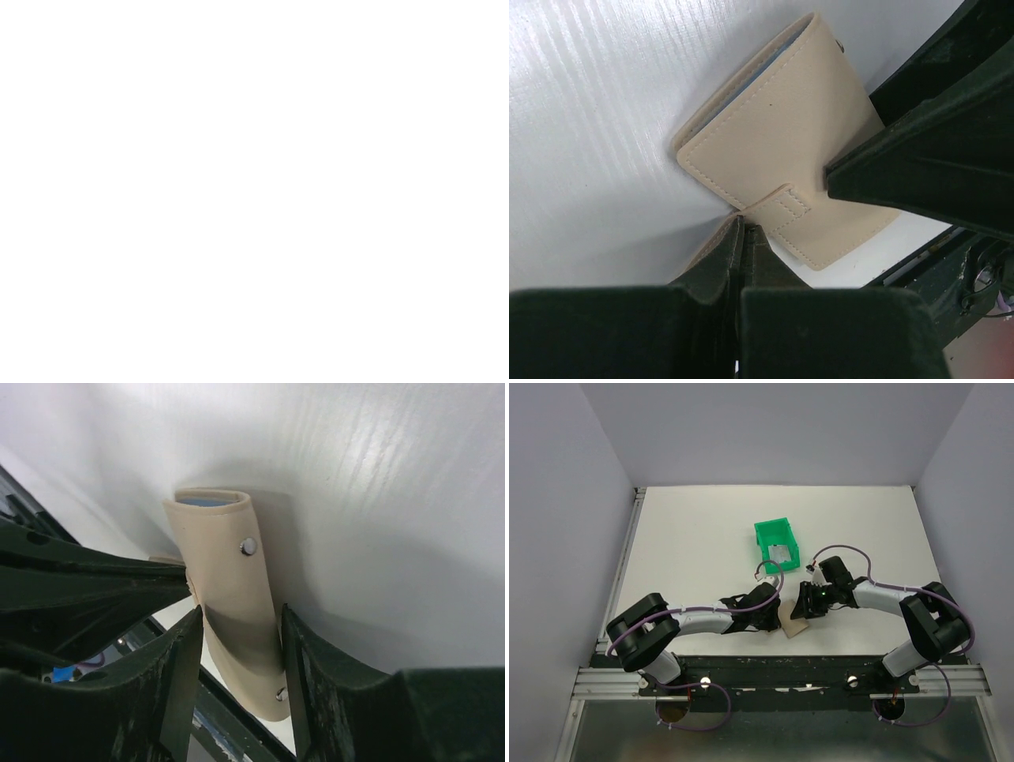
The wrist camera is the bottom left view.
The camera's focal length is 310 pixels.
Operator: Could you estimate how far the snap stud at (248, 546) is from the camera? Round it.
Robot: About 12 cm from the camera.
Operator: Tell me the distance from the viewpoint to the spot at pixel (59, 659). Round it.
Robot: The depth is 16 cm.
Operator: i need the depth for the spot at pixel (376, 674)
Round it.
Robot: It's roughly 7 cm from the lens.
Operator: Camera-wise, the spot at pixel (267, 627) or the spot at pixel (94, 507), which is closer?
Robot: The nearer one is the spot at pixel (267, 627).
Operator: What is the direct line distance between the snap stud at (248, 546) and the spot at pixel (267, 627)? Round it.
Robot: It's about 4 cm.
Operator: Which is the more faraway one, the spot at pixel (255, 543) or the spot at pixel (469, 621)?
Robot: The spot at pixel (255, 543).
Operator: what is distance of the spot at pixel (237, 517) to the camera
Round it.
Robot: The spot at pixel (237, 517) sits about 11 cm away.
